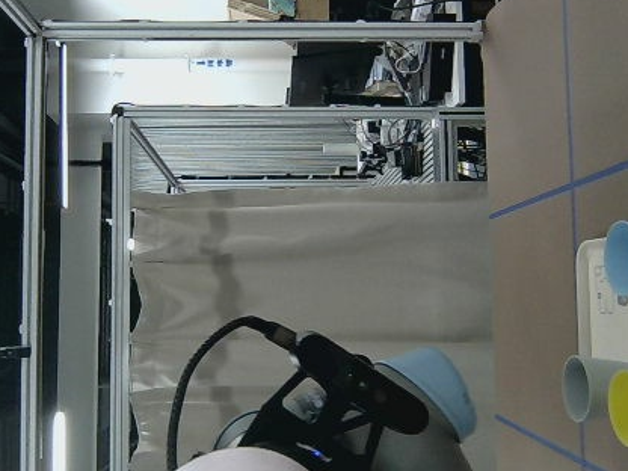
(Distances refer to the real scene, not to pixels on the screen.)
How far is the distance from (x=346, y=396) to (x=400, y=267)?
1.604 meters

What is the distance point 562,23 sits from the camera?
1.075m

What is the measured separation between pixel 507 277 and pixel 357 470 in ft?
3.181

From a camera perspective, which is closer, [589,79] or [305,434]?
[305,434]

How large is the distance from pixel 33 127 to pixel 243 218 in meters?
0.741

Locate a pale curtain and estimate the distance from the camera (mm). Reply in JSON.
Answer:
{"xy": [299, 255], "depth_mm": 1995}

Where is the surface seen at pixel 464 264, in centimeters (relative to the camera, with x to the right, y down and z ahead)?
(42.8, 8.5, 201.2)

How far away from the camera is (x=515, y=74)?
128.1cm

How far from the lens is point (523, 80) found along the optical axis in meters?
1.246

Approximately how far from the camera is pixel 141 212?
1.997 metres

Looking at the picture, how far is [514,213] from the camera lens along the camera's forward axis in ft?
4.233

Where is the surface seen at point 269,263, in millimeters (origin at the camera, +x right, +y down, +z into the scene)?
(-128, 80, 1992)

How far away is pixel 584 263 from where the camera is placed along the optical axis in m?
0.995

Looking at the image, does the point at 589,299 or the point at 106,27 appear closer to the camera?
the point at 589,299

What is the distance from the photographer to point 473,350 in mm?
1975

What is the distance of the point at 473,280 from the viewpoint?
201.2 cm

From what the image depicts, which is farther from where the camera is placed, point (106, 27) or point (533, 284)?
point (106, 27)

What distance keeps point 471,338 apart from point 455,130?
2.008 ft
